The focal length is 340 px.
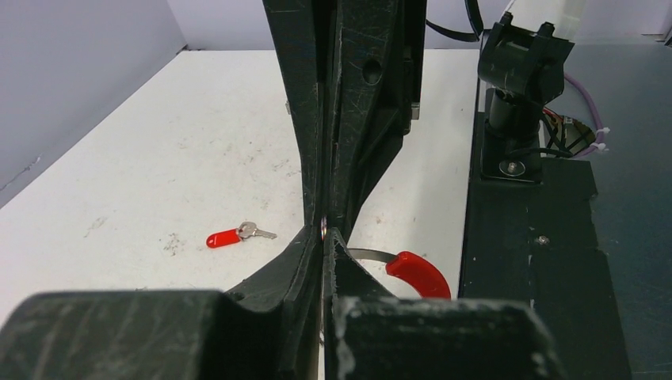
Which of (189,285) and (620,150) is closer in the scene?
(189,285)

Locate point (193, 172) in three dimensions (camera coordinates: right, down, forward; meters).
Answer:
(-0.219, -0.035, 0.533)

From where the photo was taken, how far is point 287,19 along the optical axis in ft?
0.454

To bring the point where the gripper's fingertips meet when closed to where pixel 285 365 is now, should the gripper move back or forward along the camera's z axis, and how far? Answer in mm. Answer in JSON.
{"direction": "back", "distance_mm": 89}

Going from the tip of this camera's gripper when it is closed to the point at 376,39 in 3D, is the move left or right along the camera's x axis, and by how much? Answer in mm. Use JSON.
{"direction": "right", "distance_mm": 22}

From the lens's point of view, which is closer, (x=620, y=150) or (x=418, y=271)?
(x=418, y=271)

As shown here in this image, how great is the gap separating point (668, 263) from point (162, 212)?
590 mm

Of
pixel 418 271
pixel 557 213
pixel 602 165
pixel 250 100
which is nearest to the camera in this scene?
pixel 418 271

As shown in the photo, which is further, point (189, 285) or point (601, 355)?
point (189, 285)

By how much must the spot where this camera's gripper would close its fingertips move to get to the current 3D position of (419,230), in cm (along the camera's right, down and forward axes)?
(10.4, 2.5, 24.9)

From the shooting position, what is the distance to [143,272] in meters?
0.420

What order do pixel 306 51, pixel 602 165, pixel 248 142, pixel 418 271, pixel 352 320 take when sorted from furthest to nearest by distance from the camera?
pixel 248 142
pixel 602 165
pixel 418 271
pixel 306 51
pixel 352 320

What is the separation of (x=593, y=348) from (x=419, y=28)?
12.14 inches

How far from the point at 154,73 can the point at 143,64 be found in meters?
0.030

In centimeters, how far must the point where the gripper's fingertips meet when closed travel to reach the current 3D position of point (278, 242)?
27.9

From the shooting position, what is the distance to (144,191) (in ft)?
1.709

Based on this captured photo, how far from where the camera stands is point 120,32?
738mm

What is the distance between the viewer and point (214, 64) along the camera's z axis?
0.779 meters

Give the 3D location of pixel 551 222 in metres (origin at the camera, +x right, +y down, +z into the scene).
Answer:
(0.241, 0.032, 0.378)

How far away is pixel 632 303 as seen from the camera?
0.311 metres

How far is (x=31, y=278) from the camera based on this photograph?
441mm

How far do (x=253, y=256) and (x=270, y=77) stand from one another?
0.426 m

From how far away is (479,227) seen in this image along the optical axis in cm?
38.8

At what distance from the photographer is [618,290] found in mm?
320

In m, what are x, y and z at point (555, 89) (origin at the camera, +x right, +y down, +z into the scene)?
(0.252, -0.119, 0.385)

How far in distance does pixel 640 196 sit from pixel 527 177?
117 millimetres

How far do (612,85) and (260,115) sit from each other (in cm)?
56.2
